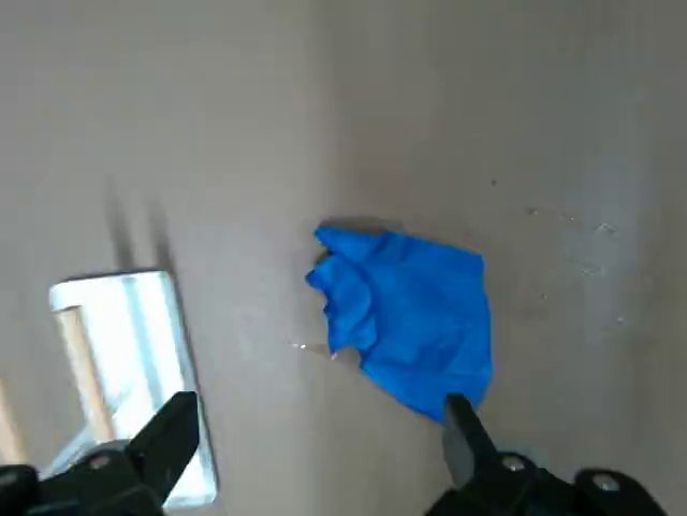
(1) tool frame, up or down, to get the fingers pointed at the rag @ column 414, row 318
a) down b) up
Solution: a
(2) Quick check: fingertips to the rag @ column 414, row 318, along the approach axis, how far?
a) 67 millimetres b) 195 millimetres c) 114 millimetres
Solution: b
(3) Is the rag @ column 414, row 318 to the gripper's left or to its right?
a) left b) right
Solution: b
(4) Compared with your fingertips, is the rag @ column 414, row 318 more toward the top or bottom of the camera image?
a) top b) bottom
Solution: a
